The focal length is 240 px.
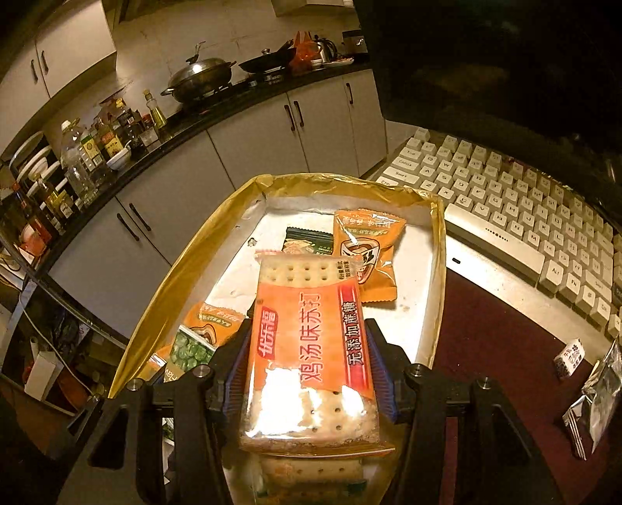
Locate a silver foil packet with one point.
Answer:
[599, 400]

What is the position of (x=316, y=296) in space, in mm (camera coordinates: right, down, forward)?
(3, 17, 120)

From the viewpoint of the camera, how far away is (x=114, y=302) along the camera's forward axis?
2.219 ft

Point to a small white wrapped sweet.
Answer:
[570, 357]

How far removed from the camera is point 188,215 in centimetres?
79.2

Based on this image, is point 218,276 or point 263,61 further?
point 263,61

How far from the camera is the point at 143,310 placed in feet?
2.597

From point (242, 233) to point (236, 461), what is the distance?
202 mm

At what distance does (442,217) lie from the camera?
0.505 ft

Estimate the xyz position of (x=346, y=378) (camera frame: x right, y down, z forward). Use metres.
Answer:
(0.015, 0.049, 0.090)

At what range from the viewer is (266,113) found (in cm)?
81.7

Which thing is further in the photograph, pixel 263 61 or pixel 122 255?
pixel 263 61

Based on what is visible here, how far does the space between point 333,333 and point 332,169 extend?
1.253 metres

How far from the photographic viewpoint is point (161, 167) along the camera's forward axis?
2.095ft

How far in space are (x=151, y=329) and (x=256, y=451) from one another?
0.135 metres

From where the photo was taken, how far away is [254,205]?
24.1 cm

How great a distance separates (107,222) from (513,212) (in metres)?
0.951

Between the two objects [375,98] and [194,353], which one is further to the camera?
[375,98]

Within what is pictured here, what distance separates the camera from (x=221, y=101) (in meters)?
0.809
